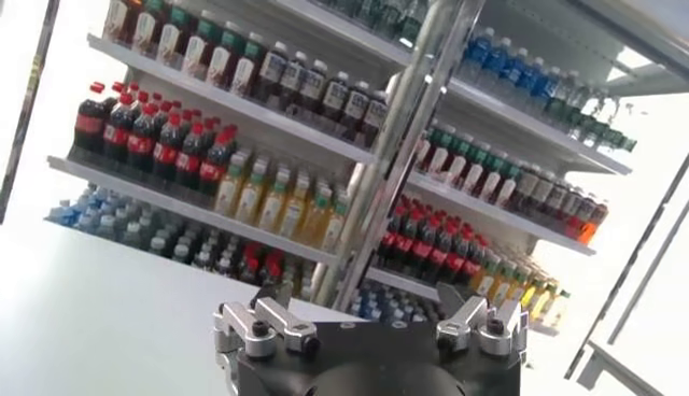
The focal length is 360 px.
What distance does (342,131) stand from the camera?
3.827 feet

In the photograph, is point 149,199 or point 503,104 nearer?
point 149,199

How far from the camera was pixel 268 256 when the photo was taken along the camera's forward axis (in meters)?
1.25

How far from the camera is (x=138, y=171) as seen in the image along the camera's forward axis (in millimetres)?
1054

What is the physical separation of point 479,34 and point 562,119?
44.7cm

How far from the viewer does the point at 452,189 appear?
48.02 inches

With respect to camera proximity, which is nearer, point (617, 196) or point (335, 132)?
point (335, 132)

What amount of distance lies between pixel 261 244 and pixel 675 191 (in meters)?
1.47

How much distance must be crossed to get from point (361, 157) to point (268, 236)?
0.39 m

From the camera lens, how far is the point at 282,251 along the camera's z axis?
1335mm

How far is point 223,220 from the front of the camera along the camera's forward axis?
3.579 feet

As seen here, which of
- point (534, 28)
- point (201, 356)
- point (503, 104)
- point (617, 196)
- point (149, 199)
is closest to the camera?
point (201, 356)

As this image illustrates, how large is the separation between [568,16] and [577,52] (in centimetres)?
17.0

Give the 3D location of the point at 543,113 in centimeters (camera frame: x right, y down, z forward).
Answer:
(73.0, -33.1, 129.6)

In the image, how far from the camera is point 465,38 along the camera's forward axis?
3.301 feet

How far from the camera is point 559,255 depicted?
164.5 centimetres

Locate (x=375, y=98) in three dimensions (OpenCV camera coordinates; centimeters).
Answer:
(10.0, -34.4, 116.0)

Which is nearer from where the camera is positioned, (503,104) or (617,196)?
(503,104)

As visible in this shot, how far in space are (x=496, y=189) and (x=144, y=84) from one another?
1.36 metres

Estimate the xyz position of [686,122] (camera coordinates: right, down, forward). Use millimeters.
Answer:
(1790, -427, 1847)

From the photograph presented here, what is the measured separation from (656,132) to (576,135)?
897mm

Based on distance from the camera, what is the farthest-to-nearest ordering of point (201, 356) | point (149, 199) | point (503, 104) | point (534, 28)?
point (534, 28) > point (503, 104) > point (149, 199) > point (201, 356)

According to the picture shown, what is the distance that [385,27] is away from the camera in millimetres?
1134
